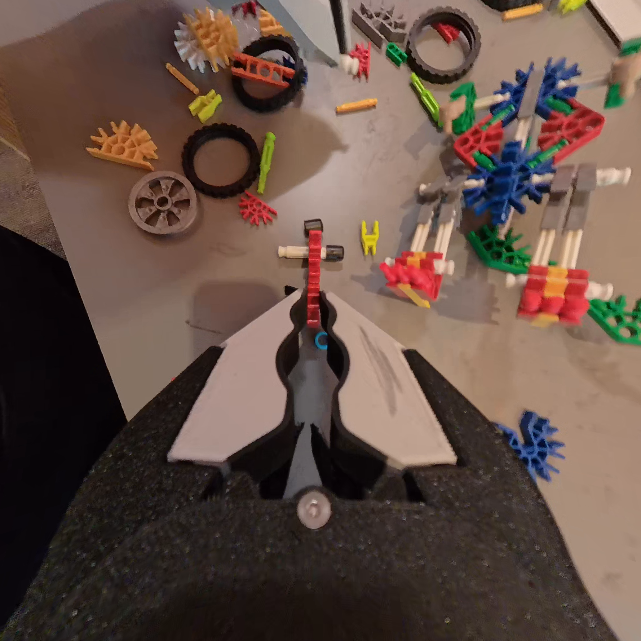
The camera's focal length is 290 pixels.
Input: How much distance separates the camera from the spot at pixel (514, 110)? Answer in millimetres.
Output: It's about 156 millimetres away.
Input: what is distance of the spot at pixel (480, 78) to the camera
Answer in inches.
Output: It's roughly 7.4 inches from the lens.
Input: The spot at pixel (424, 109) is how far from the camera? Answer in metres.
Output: Looks like 0.185 metres.
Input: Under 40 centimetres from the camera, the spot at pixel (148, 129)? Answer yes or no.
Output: yes
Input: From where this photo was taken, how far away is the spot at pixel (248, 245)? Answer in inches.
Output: It's roughly 6.7 inches from the lens.
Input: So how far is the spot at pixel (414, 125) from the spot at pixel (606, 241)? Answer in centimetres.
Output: Just about 13.5 centimetres.
